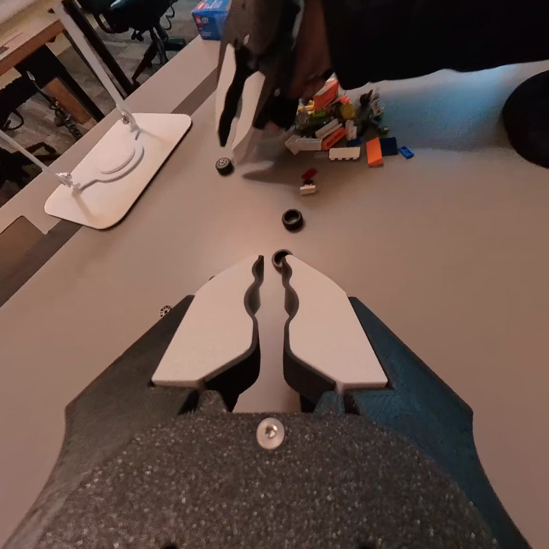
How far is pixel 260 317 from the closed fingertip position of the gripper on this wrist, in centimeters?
8.0

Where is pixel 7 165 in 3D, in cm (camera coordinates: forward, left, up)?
(157.4, 182.6, 74.5)

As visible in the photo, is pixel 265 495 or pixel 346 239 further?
pixel 346 239

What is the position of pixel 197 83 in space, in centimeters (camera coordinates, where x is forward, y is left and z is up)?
(41.3, 13.8, 34.2)

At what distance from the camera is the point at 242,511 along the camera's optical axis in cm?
3.9

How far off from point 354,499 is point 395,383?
0.031m

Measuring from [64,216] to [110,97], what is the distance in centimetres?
271.8

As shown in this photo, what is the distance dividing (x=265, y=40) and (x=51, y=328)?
0.351m

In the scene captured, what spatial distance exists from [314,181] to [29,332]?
360 mm

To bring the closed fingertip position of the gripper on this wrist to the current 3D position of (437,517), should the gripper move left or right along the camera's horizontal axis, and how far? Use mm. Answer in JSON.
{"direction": "right", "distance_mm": 29}

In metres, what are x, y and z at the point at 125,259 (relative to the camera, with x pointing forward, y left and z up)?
(0.272, 0.175, 0.018)

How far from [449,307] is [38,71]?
1.770 m

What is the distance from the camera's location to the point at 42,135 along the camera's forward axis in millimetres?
2110

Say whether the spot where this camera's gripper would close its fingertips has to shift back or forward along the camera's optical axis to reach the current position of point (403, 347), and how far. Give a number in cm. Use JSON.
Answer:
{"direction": "back", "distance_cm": 7.0}

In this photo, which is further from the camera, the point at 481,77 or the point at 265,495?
the point at 481,77

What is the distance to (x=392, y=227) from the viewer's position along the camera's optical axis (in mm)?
214

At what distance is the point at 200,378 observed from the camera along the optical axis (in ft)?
0.207

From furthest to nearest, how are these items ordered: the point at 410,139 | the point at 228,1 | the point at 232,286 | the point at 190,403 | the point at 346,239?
the point at 228,1 > the point at 410,139 > the point at 346,239 > the point at 232,286 > the point at 190,403

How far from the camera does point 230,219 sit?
262mm

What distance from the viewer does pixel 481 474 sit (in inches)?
1.85

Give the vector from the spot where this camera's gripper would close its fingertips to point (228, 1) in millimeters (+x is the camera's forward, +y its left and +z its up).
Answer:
(282, 84, 494)

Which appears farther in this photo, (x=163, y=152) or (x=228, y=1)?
(x=228, y=1)

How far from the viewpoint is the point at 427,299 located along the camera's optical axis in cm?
18.2

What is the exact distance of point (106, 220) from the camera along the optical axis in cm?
30.2

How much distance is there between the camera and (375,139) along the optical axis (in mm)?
251

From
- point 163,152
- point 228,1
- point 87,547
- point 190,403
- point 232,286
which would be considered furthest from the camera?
point 228,1

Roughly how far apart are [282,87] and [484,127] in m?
0.213
